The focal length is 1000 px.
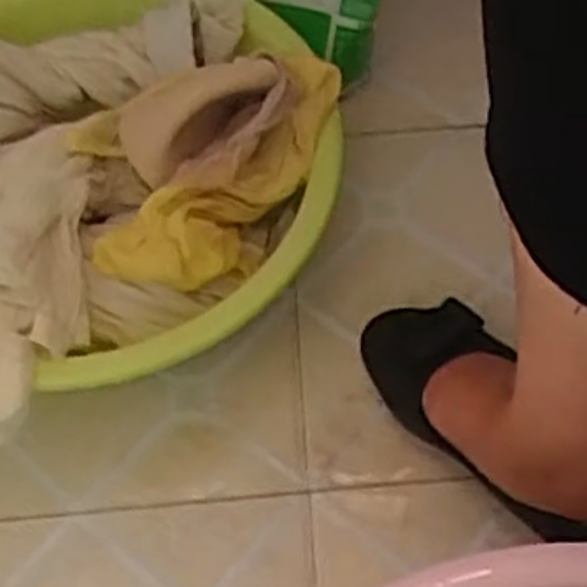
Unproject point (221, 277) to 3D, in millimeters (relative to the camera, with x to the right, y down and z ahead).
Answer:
(-48, -11, 679)

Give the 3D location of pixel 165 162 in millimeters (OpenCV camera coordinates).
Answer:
(-85, -88, 675)

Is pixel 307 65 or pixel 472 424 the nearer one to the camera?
pixel 472 424

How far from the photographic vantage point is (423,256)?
781 mm

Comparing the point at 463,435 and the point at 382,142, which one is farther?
the point at 382,142

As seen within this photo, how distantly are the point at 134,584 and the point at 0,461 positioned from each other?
0.422 ft

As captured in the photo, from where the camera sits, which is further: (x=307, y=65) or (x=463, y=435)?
(x=307, y=65)

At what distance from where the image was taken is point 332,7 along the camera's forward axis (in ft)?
2.611

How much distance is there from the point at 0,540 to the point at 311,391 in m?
0.230

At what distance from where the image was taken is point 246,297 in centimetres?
63.4

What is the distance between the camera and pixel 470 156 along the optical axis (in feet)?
2.743

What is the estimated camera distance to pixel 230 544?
2.169 feet

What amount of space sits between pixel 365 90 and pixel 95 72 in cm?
23.3

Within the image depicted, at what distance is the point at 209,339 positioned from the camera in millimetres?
633

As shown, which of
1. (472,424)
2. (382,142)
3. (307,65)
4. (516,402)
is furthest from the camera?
(382,142)

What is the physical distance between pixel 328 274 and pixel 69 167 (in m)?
0.218

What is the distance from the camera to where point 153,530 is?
0.666 metres

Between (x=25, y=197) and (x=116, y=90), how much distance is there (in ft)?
0.590

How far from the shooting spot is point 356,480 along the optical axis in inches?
26.72

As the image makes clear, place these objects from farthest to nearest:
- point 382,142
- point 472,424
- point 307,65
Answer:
point 382,142 → point 307,65 → point 472,424

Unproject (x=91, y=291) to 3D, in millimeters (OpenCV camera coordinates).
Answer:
(-131, -1, 661)

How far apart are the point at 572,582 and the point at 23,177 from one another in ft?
1.341

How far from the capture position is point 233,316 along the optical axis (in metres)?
0.632
